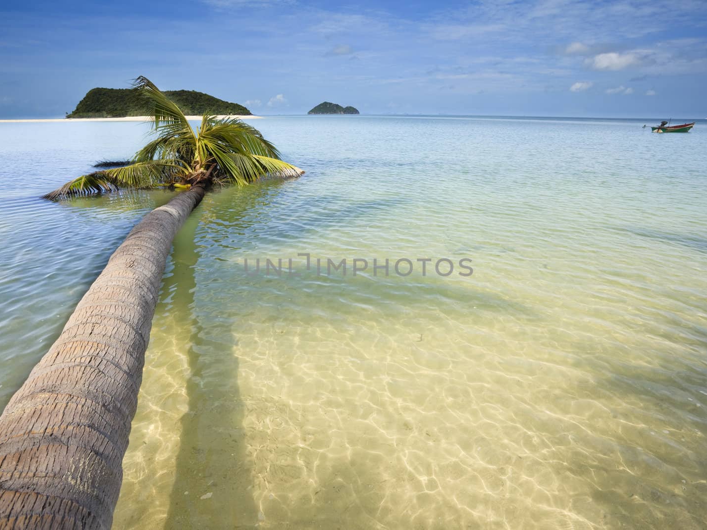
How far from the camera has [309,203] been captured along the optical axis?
13.3 meters

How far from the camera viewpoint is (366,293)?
6.62 metres

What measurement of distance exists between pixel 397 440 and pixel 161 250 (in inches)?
212

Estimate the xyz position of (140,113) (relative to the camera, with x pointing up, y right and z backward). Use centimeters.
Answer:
(570, -804, -1512)

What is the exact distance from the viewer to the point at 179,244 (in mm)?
9346

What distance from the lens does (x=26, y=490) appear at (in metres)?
2.12

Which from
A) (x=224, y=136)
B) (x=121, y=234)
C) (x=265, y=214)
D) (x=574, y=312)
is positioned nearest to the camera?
(x=574, y=312)

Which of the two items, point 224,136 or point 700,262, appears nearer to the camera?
point 700,262

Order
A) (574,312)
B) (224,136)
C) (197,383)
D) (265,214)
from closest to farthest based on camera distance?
(197,383)
(574,312)
(265,214)
(224,136)

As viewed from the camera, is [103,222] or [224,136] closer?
[103,222]

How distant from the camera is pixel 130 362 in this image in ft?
12.2

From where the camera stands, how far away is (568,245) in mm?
8867

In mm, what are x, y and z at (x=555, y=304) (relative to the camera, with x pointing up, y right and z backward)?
(-617, 3143, -6174)

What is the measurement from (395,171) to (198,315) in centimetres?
1637

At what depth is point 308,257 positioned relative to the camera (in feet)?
27.2

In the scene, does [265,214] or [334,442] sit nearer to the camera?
[334,442]

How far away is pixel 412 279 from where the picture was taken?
23.6 feet

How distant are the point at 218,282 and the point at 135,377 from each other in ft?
11.5

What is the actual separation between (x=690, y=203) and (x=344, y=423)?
49.5ft

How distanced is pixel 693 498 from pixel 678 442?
63 cm

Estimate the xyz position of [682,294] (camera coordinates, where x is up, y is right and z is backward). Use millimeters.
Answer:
(-485, 5359, -6445)

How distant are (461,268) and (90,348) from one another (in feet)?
19.8

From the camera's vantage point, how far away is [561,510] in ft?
9.95
